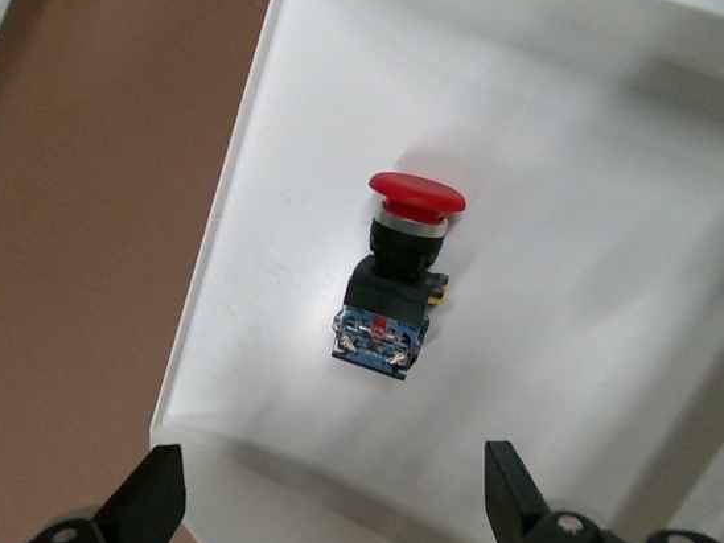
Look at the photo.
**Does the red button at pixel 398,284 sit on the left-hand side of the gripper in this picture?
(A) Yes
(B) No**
B

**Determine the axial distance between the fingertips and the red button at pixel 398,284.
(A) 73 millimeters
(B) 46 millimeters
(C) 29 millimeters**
B

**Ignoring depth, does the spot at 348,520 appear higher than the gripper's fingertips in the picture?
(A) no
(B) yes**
A

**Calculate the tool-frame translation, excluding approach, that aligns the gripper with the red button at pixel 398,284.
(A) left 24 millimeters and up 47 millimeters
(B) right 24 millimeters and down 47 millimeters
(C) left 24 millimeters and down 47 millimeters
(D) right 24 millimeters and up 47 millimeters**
D

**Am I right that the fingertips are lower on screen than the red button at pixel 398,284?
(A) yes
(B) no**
A

